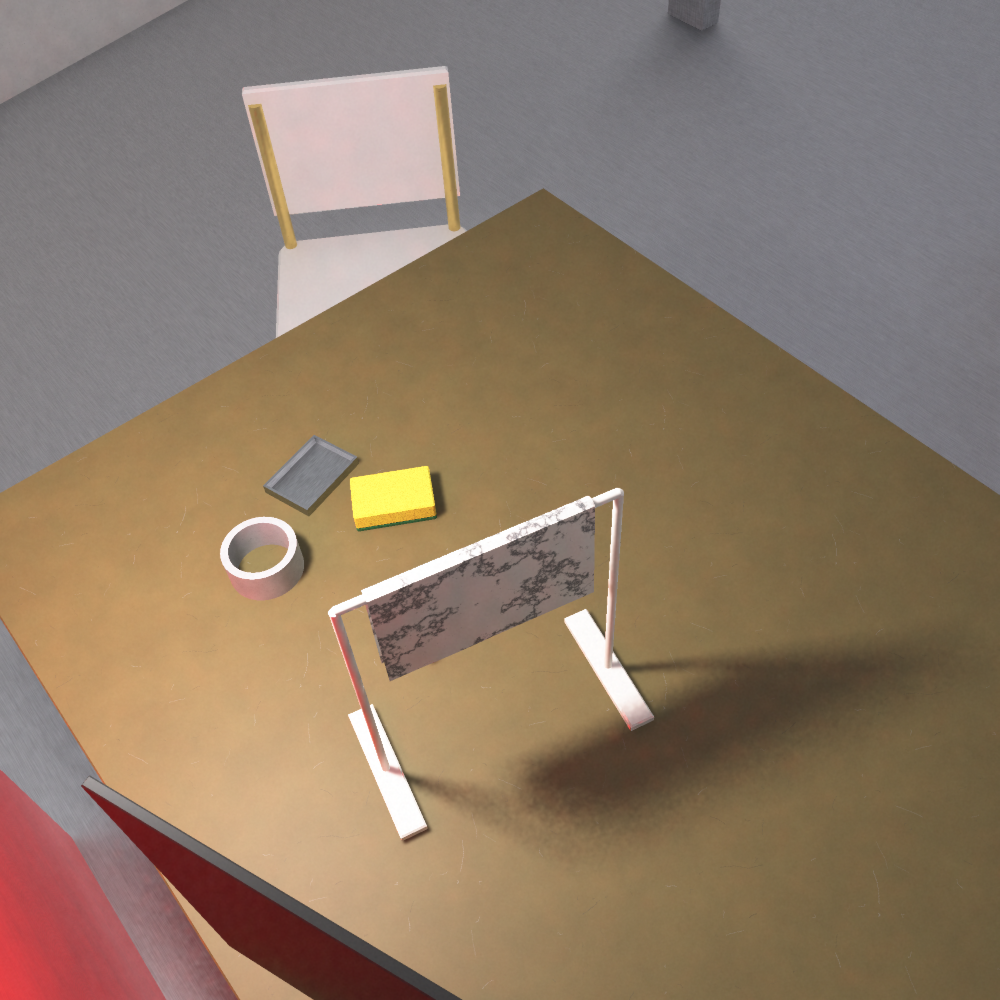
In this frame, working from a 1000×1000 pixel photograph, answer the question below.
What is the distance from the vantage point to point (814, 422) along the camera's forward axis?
4.743 feet

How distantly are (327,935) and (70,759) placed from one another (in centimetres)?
178.8

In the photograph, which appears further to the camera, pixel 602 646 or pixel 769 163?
pixel 769 163

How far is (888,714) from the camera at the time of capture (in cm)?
117.8

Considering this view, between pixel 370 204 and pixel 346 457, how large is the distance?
3.629 ft

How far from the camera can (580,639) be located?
1243 mm

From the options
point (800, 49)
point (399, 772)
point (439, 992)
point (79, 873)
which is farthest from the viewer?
point (800, 49)

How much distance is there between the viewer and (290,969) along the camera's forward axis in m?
0.825

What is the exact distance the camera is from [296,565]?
1310 mm

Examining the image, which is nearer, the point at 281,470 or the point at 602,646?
the point at 602,646

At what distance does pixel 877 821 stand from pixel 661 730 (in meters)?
0.242

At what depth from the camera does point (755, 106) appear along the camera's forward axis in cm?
347.7

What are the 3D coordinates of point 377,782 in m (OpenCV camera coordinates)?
(-0.134, 0.309, 1.148)

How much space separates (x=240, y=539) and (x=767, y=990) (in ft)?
2.593

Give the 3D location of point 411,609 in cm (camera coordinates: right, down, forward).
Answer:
(-7.9, 9.8, 93.5)

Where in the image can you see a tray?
[311,475]

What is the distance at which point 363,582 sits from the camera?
4.337 feet

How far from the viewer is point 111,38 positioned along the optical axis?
12.913ft
